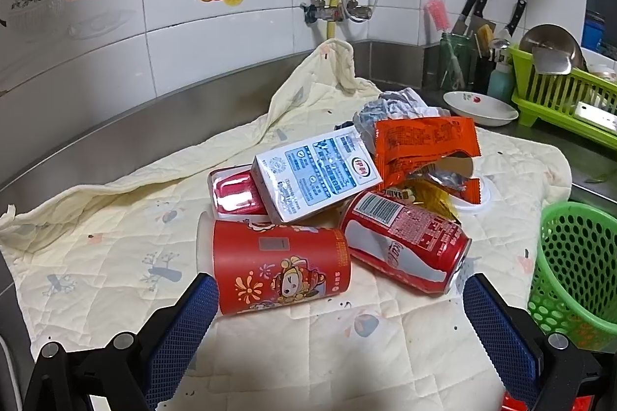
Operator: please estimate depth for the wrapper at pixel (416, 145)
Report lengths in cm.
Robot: 29.2 cm
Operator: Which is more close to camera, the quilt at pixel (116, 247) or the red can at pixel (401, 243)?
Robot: the red can
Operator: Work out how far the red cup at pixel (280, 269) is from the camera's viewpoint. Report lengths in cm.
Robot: 20.8 cm
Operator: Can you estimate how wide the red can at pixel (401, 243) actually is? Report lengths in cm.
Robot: 6.4 cm
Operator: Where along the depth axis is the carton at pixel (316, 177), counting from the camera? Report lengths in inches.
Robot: 10.4 in
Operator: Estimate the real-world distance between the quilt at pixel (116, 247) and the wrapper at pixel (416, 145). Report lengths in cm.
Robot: 35.9 cm
